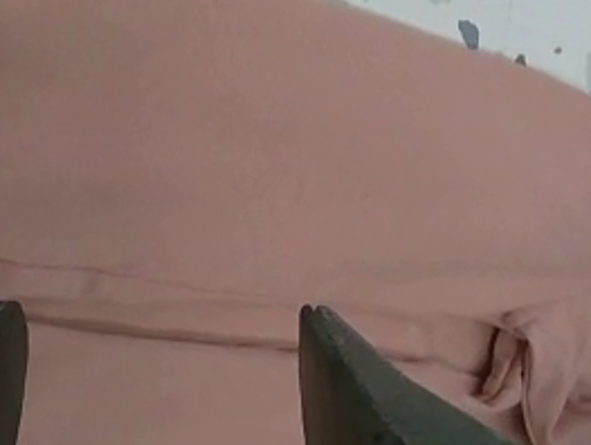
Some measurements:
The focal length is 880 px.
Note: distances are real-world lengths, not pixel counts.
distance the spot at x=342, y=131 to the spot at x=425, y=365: 11 cm
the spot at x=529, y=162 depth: 36 cm
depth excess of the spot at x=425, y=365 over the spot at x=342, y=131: 6 cm
